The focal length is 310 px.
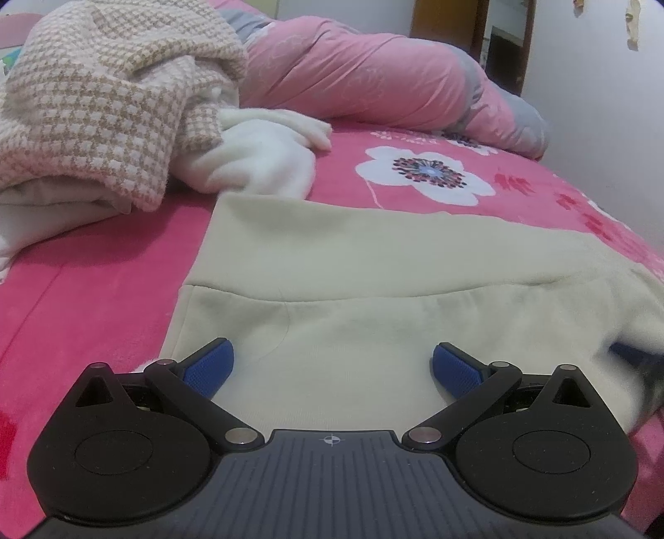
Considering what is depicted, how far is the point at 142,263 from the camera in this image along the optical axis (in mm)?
203

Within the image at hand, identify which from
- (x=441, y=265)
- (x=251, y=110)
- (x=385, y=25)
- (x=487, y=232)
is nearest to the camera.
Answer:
(x=441, y=265)

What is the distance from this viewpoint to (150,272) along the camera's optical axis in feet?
0.641

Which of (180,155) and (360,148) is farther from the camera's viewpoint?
(360,148)

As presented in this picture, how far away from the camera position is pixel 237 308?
0.477 feet

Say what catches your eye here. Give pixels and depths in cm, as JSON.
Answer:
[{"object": "brown wooden door", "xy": [444, 25], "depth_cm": 171.1}, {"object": "bed", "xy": [103, 290], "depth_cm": 17.2}, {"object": "rolled pink quilt", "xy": [373, 78], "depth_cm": 53.7}]

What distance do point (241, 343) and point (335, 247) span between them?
3.39 inches

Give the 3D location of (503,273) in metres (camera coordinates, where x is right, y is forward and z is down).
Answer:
(0.111, 0.182, 0.000)

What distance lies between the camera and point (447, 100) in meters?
0.640

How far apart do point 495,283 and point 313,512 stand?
17.2cm

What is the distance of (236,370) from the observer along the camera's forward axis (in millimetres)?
128

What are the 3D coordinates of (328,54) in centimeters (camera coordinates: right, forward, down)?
(-1.0, 48.7, -41.5)

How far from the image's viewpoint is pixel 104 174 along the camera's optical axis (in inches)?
6.38

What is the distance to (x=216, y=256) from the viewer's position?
6.68 inches

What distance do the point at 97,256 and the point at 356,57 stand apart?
56.3 centimetres

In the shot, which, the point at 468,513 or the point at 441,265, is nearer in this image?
the point at 468,513

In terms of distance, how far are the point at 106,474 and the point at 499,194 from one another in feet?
1.810

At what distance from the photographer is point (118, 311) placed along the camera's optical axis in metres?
0.160
